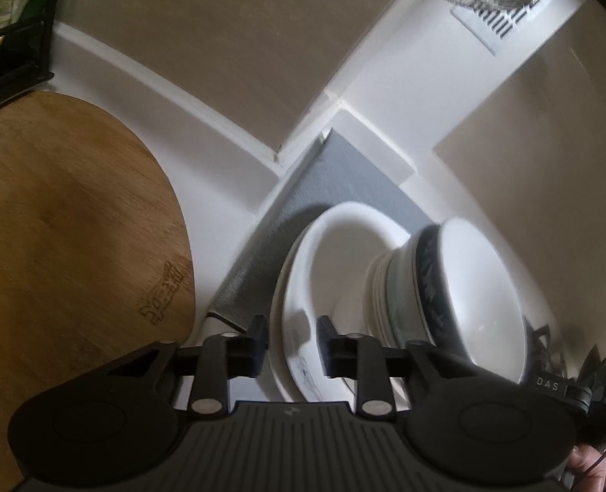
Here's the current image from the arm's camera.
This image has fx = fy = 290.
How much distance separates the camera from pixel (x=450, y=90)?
About 12.1 inches.
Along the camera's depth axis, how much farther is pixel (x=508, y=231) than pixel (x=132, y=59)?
Pixel (x=508, y=231) is farther by 14.3 inches.
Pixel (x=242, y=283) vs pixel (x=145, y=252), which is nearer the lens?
Pixel (x=145, y=252), it seems.
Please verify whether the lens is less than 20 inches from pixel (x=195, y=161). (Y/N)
Y.
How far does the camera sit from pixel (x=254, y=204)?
About 9.3 inches from the camera.
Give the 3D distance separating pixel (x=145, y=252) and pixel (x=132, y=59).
They're about 7.2 inches apart.
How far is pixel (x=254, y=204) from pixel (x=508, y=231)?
Around 23.8 inches.
